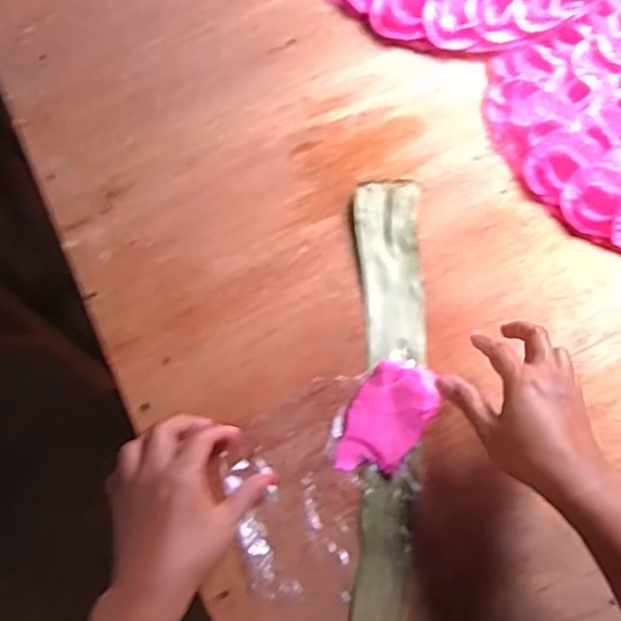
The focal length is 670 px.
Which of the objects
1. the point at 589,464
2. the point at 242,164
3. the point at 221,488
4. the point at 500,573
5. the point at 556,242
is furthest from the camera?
the point at 242,164

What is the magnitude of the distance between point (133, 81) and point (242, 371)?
33.4 cm

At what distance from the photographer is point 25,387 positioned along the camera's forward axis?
1505 millimetres

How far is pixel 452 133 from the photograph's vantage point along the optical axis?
26.54 inches

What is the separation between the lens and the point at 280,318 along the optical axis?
60.4 centimetres

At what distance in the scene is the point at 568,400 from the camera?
451 millimetres

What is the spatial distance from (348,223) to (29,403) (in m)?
1.106

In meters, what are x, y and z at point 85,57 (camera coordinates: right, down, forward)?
(-0.222, -0.251, 0.757)

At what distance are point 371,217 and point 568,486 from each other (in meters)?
0.318

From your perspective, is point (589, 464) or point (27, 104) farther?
point (27, 104)

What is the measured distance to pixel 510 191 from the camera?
2.099 ft

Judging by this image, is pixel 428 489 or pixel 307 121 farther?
pixel 307 121

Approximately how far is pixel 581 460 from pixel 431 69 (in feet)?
1.509

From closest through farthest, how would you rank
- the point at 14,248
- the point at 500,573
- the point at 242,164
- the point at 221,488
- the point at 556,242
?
1. the point at 500,573
2. the point at 221,488
3. the point at 556,242
4. the point at 242,164
5. the point at 14,248

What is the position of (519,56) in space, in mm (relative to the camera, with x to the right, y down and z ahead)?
(216, -256, 693)

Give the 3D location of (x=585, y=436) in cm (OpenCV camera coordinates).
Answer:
(18.9, 8.6, 43.4)

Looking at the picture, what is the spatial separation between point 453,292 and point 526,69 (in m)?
0.256

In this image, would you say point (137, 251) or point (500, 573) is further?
point (137, 251)

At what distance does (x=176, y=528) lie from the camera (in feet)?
1.535

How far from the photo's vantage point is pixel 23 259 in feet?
4.606

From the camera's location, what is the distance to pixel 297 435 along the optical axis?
555 mm

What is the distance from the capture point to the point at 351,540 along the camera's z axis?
1.680 ft

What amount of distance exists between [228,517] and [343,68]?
18.63 inches
